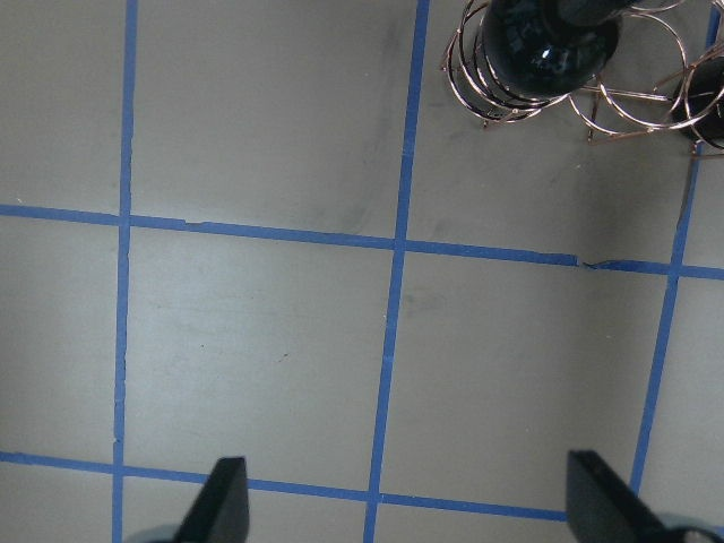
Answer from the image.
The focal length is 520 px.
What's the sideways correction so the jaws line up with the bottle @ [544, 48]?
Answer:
7.9 cm right
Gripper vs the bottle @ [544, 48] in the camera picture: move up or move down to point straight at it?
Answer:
Up
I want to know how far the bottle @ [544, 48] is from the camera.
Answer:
26.6 cm
